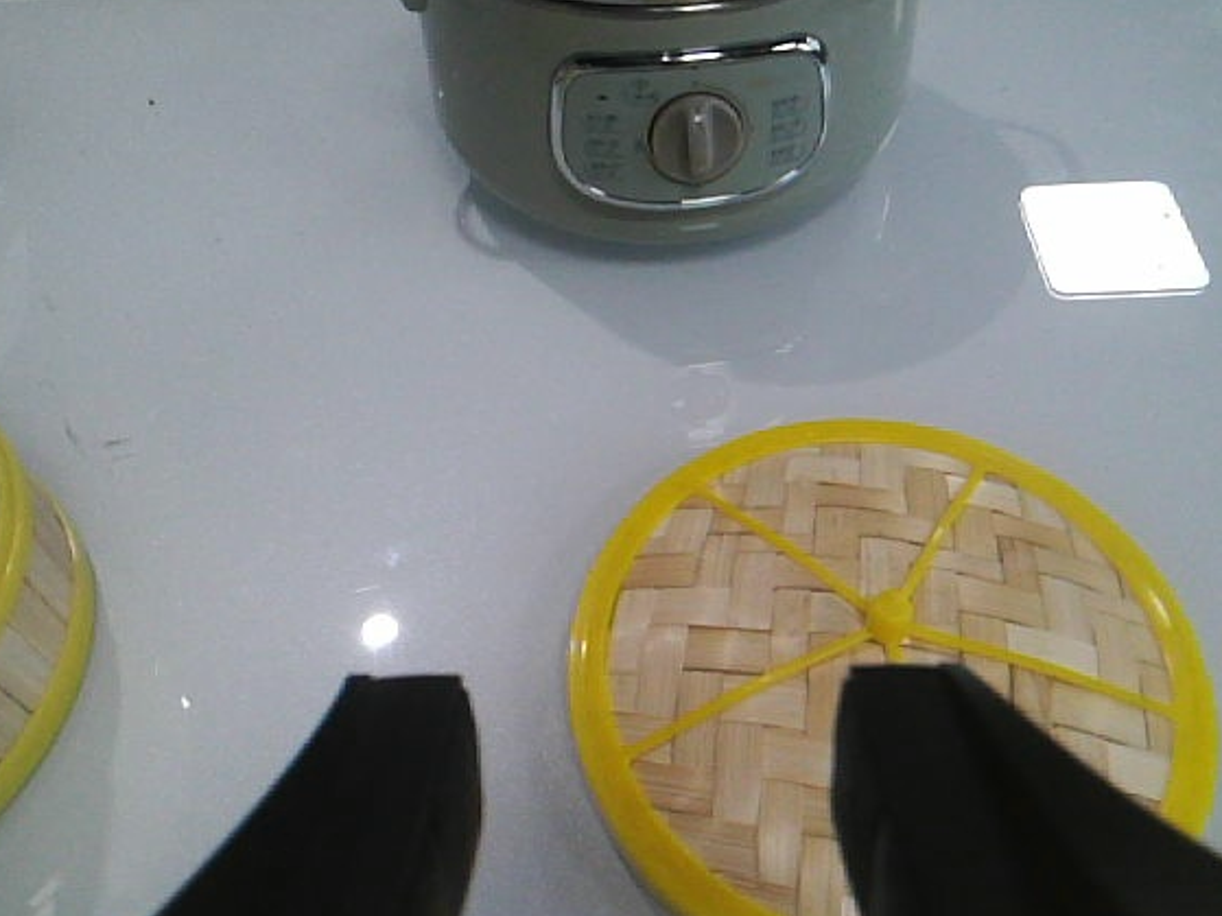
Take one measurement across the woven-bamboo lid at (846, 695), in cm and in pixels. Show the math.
Actual size ≈ 21.9 cm
Edge pixels: (608, 819), (1136, 546)
Size in pixels = sqrt((1136 - 608)^2 + (819 - 546)^2) = 594 px
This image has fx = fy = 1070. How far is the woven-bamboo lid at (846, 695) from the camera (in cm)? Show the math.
Distance = focal length * actual size / size in pixels = 1070 * 21.9 / 594 = 39.4 cm
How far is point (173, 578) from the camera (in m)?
0.43
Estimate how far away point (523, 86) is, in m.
0.47
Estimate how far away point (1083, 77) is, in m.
0.62
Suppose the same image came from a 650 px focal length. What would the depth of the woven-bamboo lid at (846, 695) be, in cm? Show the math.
Distance = focal length * actual size / size in pixels = 650 * 21.9 / 594 = 24.0 cm
